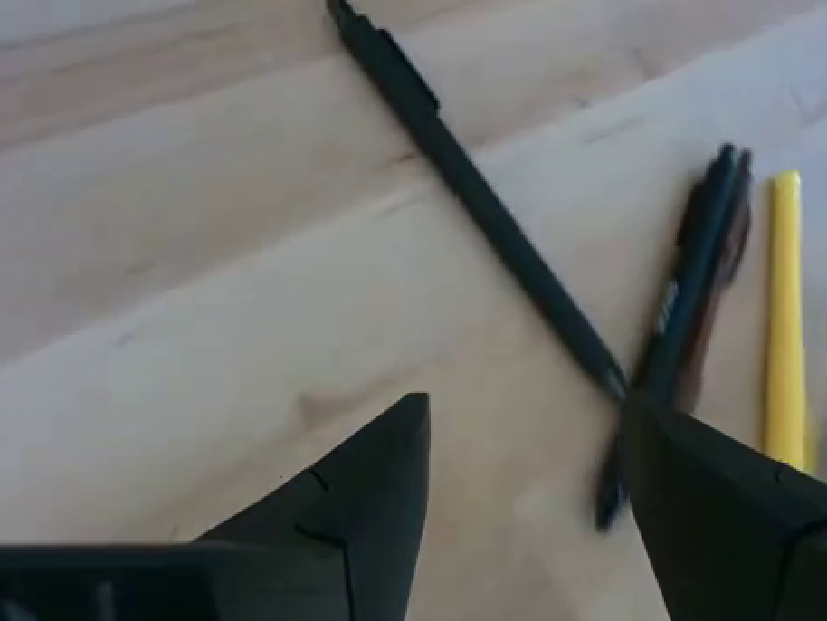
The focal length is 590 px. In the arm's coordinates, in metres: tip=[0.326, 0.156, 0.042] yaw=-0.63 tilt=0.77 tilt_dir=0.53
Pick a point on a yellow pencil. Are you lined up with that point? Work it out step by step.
Yellow pencil: pixel (784, 326)
Where the gripper would land if it went straight down: (450, 454)
Error right in the picture: about 0.123 m
Error up in the picture: about 0.049 m
Picture right, in the arm's axes = (cos(yaw), sin(yaw)) = (cos(-0.63), sin(-0.63)) = (0.808, -0.589)
Picture up, in the arm's axes = (-sin(yaw), cos(yaw)) = (0.589, 0.808)
Move = error right * picture right + error up * picture up = 0.123 * (0.808, -0.589) + 0.049 * (0.589, 0.808) = (0.128, -0.033) m
Goal = tip + move = (0.326, 0.156) + (0.128, -0.033) = (0.454, 0.123) m
Length of the move = sqrt(0.128^2 + (-0.033)^2) = 0.132 m
Lined up (within 0.02 m)? 0.132 >= 0.02, so no
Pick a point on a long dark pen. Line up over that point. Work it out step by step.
Long dark pen: pixel (465, 198)
Where the gripper would land if it went straight down: (450, 454)
Error right in the picture: about 0.001 m
Error up in the picture: about 0.072 m
Picture right, in the arm's axes = (cos(yaw), sin(yaw)) = (cos(-0.63), sin(-0.63)) = (0.808, -0.589)
Picture up, in the arm's axes = (-sin(yaw), cos(yaw)) = (0.589, 0.808)
Move = error right * picture right + error up * picture up = 0.001 * (0.808, -0.589) + 0.072 * (0.589, 0.808) = (0.043, 0.058) m
Goal = tip + move = (0.326, 0.156) + (0.043, 0.058) = (0.369, 0.214) m
Length of the move = sqrt(0.043^2 + 0.058^2) = 0.072 m
Already lined up (within 0.02 m)? 0.072 >= 0.02, so no
